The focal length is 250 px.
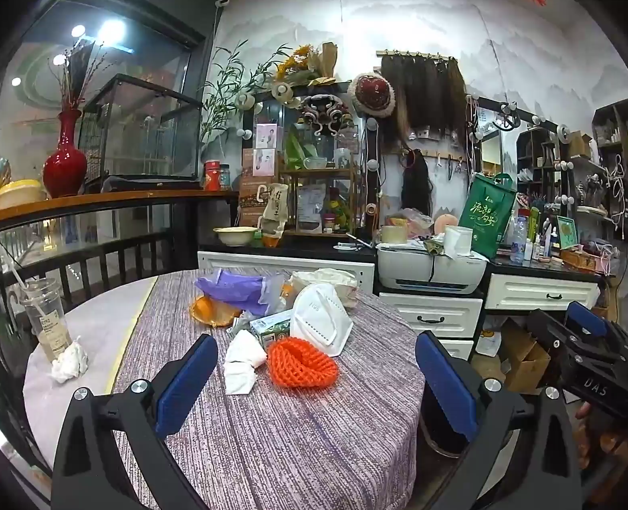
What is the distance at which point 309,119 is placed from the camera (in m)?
1.087

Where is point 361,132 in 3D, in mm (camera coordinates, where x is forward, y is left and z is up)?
(1114, -237, 618)

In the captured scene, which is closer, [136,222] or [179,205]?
[136,222]

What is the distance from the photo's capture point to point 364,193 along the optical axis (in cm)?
114.8

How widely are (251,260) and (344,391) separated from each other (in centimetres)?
78.9

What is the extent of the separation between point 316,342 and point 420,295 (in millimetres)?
641

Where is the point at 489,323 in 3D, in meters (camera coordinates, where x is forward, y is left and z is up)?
(1.031, -0.939, -0.354)

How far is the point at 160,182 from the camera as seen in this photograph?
88.9cm

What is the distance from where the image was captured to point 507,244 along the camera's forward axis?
90.7 centimetres

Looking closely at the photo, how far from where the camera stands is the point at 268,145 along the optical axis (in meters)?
1.202

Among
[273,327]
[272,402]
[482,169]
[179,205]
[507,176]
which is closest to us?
[272,402]

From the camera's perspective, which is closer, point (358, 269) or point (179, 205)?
point (358, 269)

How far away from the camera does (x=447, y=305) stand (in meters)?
0.821

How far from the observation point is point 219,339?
365 millimetres

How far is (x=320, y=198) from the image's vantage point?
1094mm

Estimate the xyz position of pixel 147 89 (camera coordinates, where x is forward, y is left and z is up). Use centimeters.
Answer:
(71.8, 74.4, 75.2)

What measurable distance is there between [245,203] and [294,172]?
1.149ft

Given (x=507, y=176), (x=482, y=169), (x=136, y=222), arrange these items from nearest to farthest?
(x=507, y=176)
(x=482, y=169)
(x=136, y=222)

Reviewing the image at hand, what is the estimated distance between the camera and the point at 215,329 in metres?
0.398

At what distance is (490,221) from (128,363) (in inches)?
45.05

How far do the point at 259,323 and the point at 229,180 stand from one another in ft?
3.769

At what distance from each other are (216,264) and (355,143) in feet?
2.891

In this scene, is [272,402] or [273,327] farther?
[273,327]
